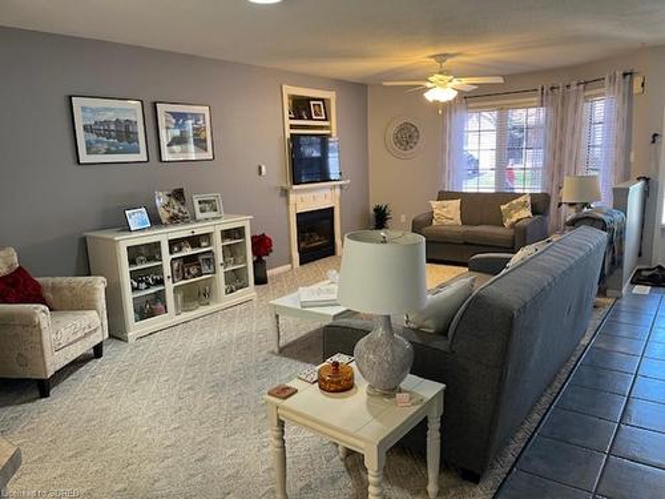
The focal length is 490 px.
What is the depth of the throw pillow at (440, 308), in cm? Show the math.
Endpoints: (418, 330), (474, 276)
Actual size ≈ 34.0 cm
Size in the image = √((474 − 418)² + (330 − 276)²) = 78 px
Depth = focal length × actual size ÷ size in the image = 490 × 34.0 ÷ 78 = 213.6 cm
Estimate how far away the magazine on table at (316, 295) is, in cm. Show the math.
Endpoints: (298, 296), (337, 293)
Actual size ≈ 27.8 cm
Size in the image = √((337 − 298)² + (296 − 293)²) = 39 px
Depth = focal length × actual size ÷ size in the image = 490 × 27.8 ÷ 39 = 349.3 cm
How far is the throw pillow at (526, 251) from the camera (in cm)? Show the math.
Endpoints: (505, 266), (553, 238)
Actual size ≈ 34.0 cm
Size in the image = √((553 − 505)² + (266 − 238)²) = 56 px
Depth = focal length × actual size ÷ size in the image = 490 × 34.0 ÷ 56 = 297.5 cm
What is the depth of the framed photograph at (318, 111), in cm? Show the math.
Endpoints: (318, 99), (318, 120)
Actual size ≈ 26.9 cm
Size in the image = 120 − 99 = 21 px
Depth = focal length × actual size ÷ size in the image = 490 × 26.9 ÷ 21 = 627.7 cm
